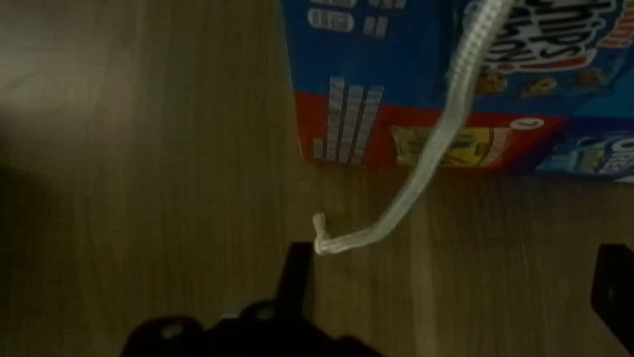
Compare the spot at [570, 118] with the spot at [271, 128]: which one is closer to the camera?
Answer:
spot at [570, 118]
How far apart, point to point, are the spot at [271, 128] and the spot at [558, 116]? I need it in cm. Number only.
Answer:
17.5
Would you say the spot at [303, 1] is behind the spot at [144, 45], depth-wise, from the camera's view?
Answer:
no
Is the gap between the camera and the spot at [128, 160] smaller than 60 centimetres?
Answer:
yes
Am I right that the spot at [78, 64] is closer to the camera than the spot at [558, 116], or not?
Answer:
no
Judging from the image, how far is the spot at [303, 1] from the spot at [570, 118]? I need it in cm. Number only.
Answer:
13.5
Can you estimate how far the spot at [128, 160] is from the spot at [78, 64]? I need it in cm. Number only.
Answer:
6.9
